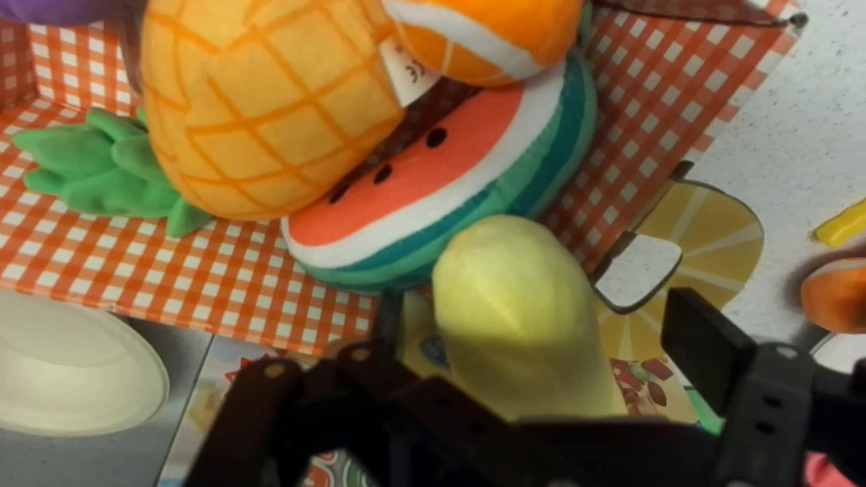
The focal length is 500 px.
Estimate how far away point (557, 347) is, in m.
0.144
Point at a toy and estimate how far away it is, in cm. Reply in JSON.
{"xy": [491, 164], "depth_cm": 15.0}
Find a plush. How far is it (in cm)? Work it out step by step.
Location: (272, 103)
Opposite edges: (147, 110), (403, 110)
Span in the image = 403 - 147 = 256 px
True span ~ 7.4 cm
Depth = focal length * true span / span in the image = 500 * 7.4 / 256 = 14.5 cm
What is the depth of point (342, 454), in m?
0.191
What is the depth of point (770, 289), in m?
0.333
